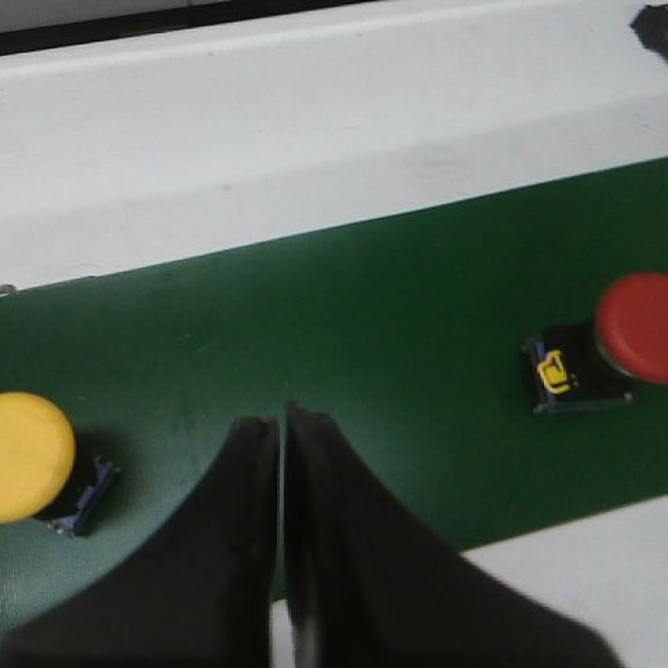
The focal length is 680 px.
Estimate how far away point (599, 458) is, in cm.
27.9
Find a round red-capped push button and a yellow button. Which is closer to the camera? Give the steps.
Round red-capped push button: pixel (656, 326), depth ≈ 23.3 cm
Yellow button: pixel (9, 448), depth ≈ 21.1 cm
Compare the depths: 21.1 < 23.3
Answer: yellow button
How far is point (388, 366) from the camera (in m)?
0.290
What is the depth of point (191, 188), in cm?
38.8
